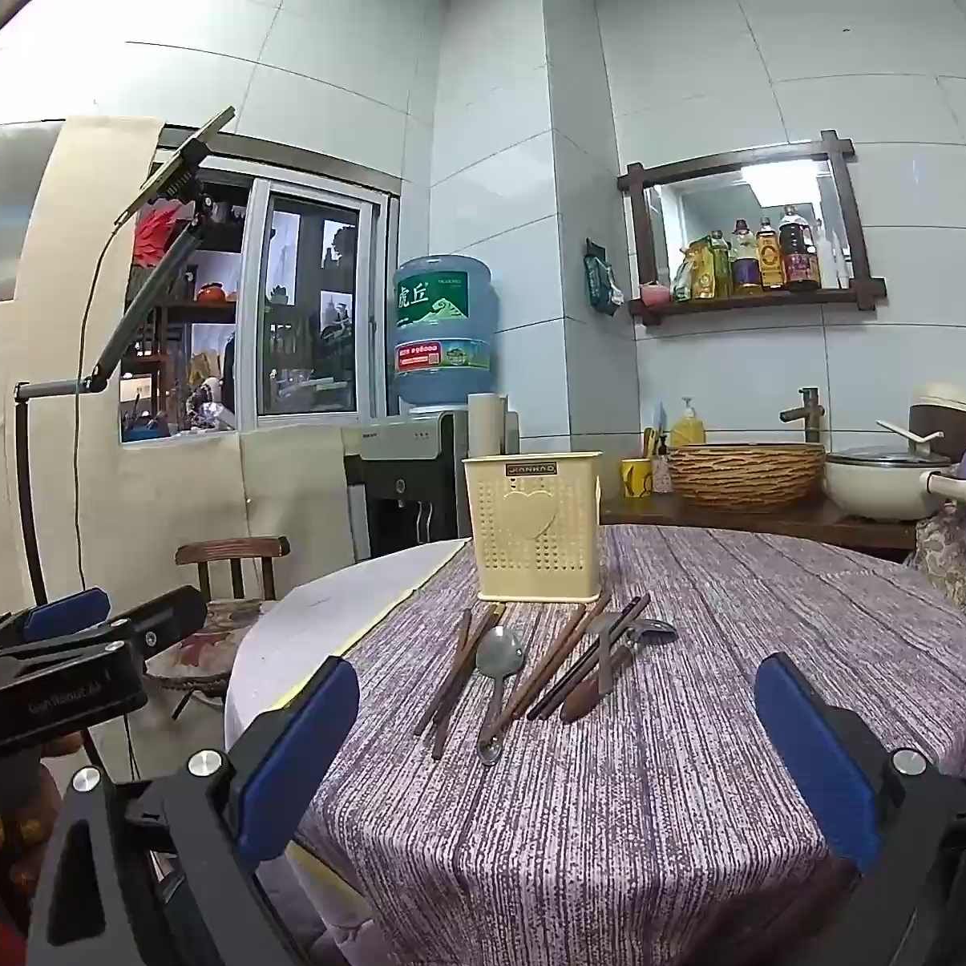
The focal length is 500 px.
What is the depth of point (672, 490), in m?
1.329
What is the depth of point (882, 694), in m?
0.263
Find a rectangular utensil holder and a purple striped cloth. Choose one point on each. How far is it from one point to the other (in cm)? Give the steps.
Rectangular utensil holder: pixel (534, 508), depth ~ 50.0 cm
Purple striped cloth: pixel (636, 848), depth ~ 17.6 cm
Offset in the image plane ~ 16.1 cm
Depth offset = 50.0 - 17.6 = 32.4 cm
Straight-line distance = sqrt(offset in the image plane**2 + depth offset**2) = sqrt(16.1**2 + 32.4**2) = 36.2 cm
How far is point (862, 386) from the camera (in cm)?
110.1
